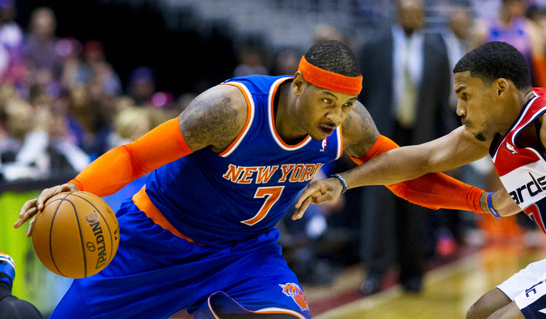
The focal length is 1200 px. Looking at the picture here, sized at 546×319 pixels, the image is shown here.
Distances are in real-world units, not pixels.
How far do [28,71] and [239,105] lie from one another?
999 centimetres

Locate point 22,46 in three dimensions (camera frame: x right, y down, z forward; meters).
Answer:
(-3.44, -1.56, 16.50)

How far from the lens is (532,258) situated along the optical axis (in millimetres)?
15430

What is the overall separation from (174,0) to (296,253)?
1303 centimetres

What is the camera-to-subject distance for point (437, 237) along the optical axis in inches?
611

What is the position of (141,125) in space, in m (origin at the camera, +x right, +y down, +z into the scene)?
(-1.39, -0.36, 12.68)

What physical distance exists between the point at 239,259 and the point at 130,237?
63 cm

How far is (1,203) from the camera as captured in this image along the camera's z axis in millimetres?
9125

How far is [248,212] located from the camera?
21.9 feet

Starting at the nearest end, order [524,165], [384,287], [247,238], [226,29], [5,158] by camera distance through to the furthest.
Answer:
[524,165] → [247,238] → [5,158] → [384,287] → [226,29]

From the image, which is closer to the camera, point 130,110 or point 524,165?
point 524,165

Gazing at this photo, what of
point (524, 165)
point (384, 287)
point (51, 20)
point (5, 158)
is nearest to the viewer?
point (524, 165)

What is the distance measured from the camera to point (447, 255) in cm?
1623

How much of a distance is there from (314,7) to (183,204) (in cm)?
2091

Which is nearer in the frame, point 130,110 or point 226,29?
point 130,110

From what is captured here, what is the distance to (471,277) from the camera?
1362 cm

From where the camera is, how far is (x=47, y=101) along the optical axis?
1387 cm

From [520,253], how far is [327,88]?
1081 centimetres

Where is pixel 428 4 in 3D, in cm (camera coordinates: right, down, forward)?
(324, -323, 2511)

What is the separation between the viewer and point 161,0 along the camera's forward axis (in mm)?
24031

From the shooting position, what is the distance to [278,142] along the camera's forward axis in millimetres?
6285

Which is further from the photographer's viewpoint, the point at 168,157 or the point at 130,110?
the point at 130,110

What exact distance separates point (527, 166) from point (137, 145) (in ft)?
6.29
